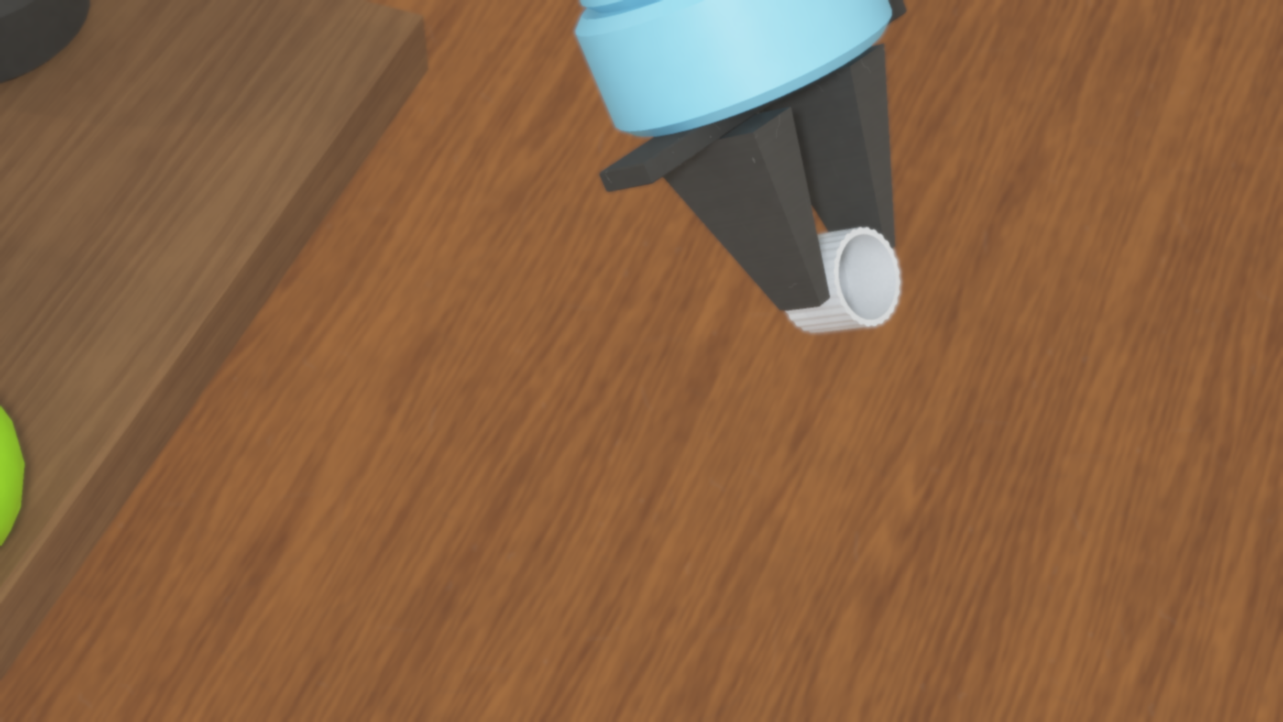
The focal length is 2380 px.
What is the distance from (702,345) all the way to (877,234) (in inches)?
47.96

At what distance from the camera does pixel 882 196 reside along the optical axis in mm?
660

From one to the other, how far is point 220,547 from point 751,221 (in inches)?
46.06

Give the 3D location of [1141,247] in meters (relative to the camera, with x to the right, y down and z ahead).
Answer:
(0.410, -0.093, 1.946)

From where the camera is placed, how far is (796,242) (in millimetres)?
632

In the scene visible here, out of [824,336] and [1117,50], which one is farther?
[1117,50]

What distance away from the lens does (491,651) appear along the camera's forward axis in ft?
5.500

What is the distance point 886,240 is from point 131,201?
28.7cm

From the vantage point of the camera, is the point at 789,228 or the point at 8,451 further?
the point at 8,451

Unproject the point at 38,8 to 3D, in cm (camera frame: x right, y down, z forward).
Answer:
(-21.4, -12.5, 84.3)

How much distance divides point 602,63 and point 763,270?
73 millimetres

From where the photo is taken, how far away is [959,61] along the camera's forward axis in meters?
2.108

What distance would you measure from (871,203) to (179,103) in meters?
0.301

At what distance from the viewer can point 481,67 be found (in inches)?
83.07

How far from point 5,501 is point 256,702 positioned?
99.4 centimetres

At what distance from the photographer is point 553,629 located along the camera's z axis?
1.689m

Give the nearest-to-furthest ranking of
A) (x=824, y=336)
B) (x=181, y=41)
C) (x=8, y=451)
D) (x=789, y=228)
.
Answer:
1. (x=789, y=228)
2. (x=8, y=451)
3. (x=181, y=41)
4. (x=824, y=336)

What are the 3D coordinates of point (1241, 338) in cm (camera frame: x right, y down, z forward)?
(47.4, -1.8, 187.5)

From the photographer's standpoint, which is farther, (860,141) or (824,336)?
(824,336)

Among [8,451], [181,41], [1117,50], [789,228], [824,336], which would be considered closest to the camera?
[789,228]

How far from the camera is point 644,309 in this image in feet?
6.247

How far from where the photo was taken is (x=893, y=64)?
210.7cm

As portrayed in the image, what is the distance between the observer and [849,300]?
67.3cm
